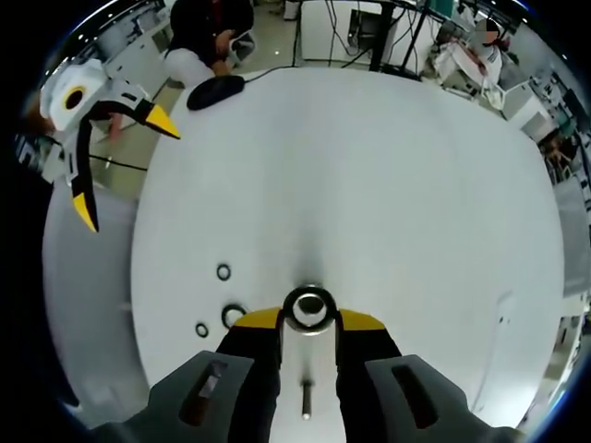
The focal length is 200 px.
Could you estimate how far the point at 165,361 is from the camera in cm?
17.2

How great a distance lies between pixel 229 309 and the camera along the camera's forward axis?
191mm

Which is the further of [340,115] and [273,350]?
[340,115]

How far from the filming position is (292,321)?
0.388ft

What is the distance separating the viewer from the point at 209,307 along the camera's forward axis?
0.629ft

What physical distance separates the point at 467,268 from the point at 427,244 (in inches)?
3.24

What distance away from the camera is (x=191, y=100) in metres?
0.24

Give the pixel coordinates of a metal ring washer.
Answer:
(291, 310)

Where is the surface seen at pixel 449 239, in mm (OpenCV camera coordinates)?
(189, 17, 202)

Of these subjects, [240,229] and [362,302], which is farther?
[240,229]

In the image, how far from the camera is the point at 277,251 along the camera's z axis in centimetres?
20.5

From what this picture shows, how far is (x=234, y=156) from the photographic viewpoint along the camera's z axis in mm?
235

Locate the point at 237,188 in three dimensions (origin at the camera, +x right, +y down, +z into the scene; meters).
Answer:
(-0.077, -0.045, 0.224)

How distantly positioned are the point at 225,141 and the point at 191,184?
7.5 cm

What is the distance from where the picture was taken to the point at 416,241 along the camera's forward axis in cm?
20.3

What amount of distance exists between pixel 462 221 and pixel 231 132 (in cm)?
35.0

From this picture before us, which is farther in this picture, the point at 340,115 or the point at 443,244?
the point at 340,115

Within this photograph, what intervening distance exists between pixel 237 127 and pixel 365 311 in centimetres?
28.8
